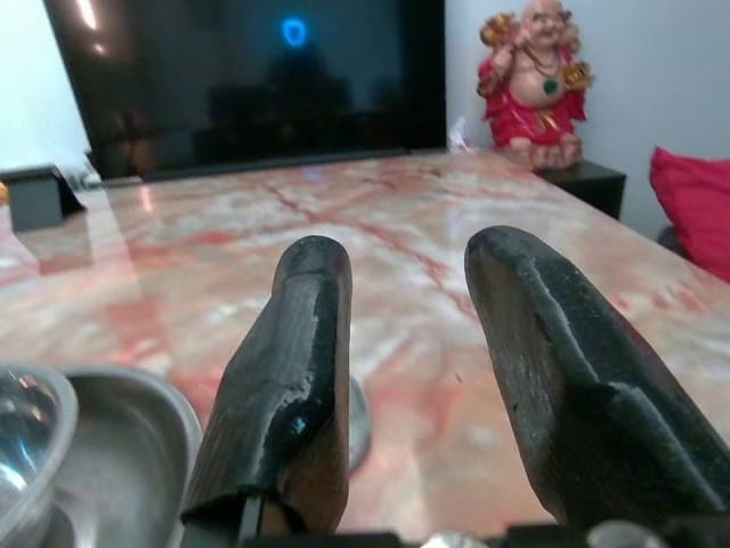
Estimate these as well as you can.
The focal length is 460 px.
Q1. What is the true 3D distance from pixel (345, 259) to pixel (15, 375)? Answer in mm. Just the number.
A1. 182

Q2. What's the depth of pixel (147, 258) in this frame? Answer in mm. Just the number.
A2. 472

Q3. Tell me how far into the scene pixel (702, 183) sits, measured from the camera. Answer in mm. Just the number.
A3. 842

Q4. Pick the farther one: pixel (259, 240) or pixel (15, 375).
A4. pixel (259, 240)

Q5. Pixel (345, 259): more than 200 mm from the lens or not? (Y/N)
A5. N

